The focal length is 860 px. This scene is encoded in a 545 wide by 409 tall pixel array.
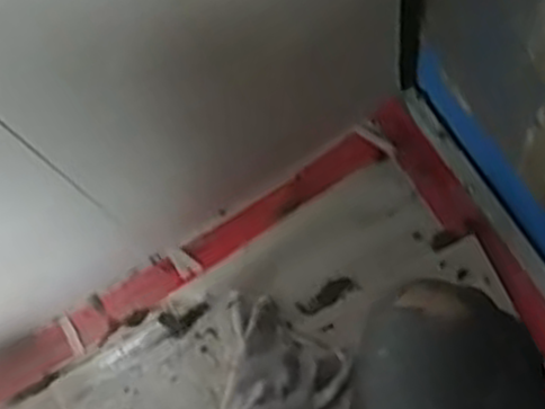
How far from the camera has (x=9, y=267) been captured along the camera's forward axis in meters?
0.79

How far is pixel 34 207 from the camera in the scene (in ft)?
2.46

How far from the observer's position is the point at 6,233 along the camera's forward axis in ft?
2.48

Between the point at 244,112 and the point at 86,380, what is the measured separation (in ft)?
1.09

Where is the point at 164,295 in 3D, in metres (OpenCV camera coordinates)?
(-0.114, 0.101, 0.971)

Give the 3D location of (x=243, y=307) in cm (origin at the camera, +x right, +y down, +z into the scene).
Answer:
(-2.9, 11.3, 95.7)

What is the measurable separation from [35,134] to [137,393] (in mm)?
387

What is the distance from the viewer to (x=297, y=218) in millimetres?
966

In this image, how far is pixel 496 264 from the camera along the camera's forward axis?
0.94 metres

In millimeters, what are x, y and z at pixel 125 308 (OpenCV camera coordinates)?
(-156, 115, 975)

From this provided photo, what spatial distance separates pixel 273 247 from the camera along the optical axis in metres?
0.97

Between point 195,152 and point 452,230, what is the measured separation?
0.951 ft

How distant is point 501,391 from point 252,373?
32.8cm

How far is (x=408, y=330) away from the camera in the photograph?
26.31 inches

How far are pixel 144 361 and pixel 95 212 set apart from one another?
0.722 feet

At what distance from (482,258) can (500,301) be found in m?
0.05

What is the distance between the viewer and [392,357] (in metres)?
0.66

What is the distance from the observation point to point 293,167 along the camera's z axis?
102.7cm
